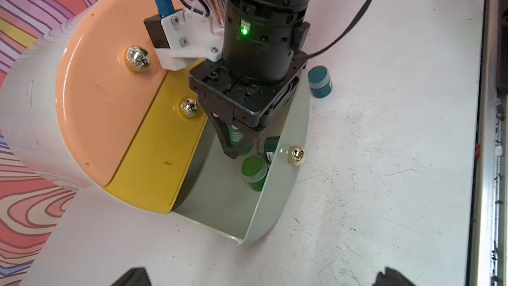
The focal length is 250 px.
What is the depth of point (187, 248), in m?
0.363
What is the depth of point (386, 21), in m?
0.395
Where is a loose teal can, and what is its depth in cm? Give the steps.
Location: (320, 81)
Opposite edges: (316, 66), (323, 97)
Apparent span = √((323 - 316)² + (97 - 66)²) = 32 px
Physical span ≈ 4.5 cm
Distance from the camera = focal length × physical span / apparent span = 250 × 4.5 / 32 = 35.2 cm
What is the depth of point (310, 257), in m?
0.283
